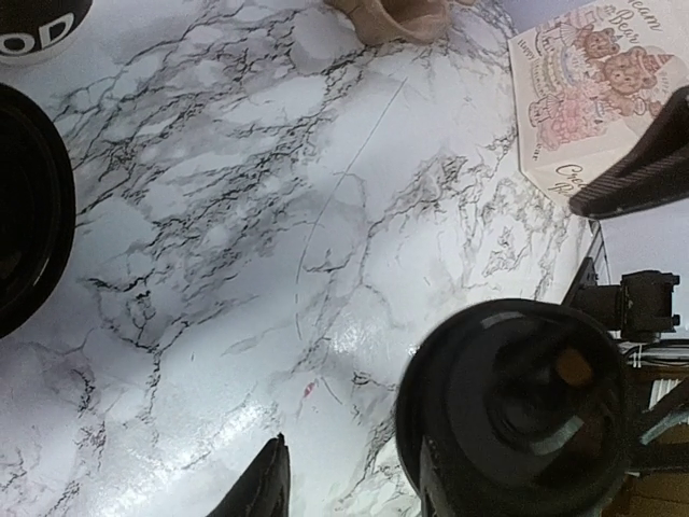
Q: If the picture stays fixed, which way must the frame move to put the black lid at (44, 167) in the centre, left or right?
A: left
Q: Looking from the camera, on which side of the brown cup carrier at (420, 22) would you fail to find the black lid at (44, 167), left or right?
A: right
